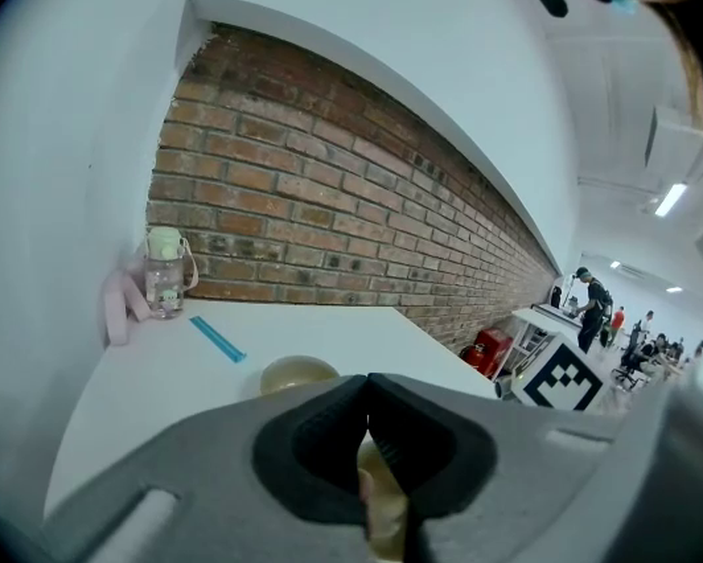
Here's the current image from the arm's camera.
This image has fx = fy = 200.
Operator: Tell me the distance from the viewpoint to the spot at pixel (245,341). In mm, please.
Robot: 385 mm
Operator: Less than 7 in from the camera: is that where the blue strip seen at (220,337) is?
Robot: Nope
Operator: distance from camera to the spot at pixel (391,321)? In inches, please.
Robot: 26.4 in
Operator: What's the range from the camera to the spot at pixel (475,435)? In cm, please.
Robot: 4.6 cm
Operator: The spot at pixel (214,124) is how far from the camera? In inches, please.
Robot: 13.6 in
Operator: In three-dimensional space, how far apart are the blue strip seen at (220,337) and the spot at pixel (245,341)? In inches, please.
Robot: 2.0 in
